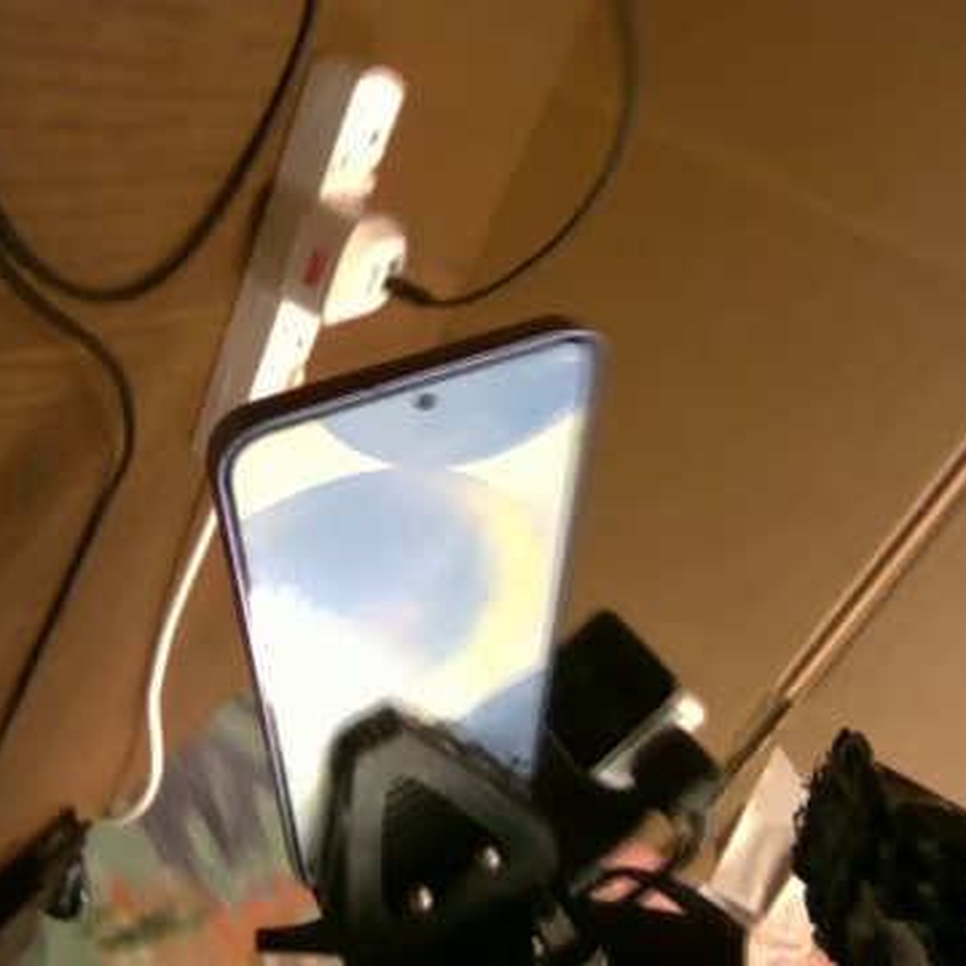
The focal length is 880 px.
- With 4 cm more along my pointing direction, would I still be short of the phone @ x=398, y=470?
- Yep
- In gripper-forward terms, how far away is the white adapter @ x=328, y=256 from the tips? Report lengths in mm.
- 316 mm
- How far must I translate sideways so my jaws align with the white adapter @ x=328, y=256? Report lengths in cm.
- Left 3.4 cm
